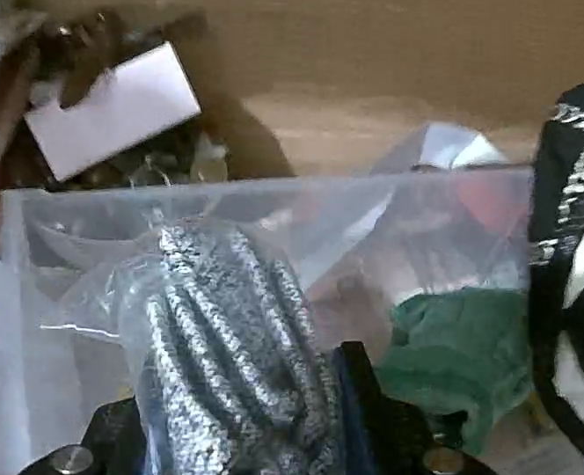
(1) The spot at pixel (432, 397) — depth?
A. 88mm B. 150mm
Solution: B.
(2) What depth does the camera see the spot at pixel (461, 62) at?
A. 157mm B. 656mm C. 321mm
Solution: C.
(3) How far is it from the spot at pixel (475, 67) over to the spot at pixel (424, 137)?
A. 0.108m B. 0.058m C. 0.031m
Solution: B.
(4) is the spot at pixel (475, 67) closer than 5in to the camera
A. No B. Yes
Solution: A.
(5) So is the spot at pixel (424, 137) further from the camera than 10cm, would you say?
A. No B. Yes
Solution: B.
